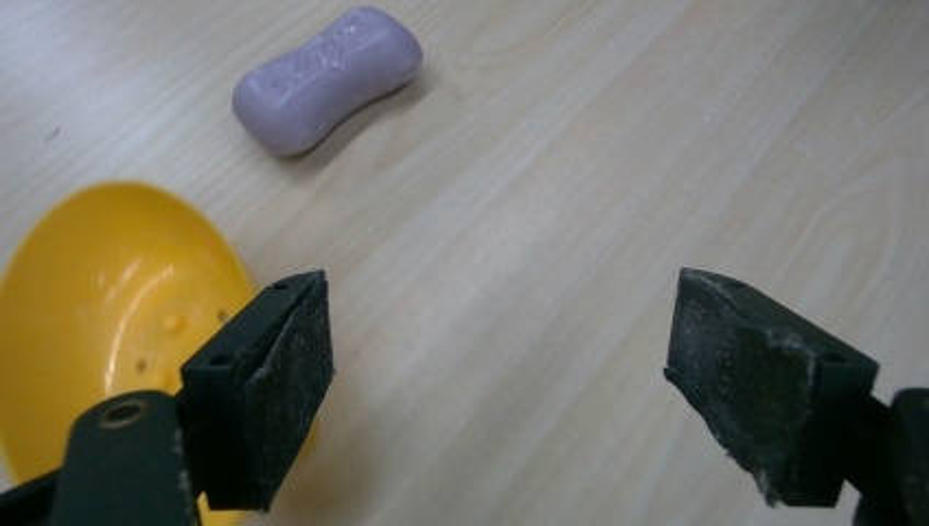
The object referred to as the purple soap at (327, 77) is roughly 3.5 in long.
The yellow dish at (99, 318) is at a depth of 6.5 in.
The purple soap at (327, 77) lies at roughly 8.6 in from the camera.
